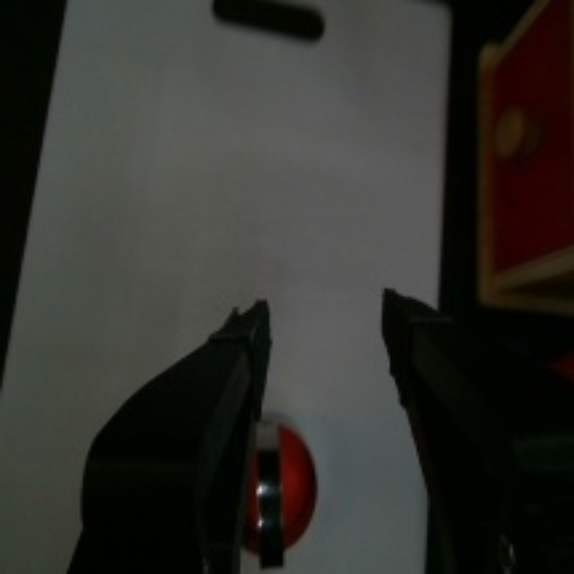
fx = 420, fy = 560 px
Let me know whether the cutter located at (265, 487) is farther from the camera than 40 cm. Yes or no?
No
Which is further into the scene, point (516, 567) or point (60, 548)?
Point (60, 548) lies farther out.
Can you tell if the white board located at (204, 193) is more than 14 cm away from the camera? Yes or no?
Yes
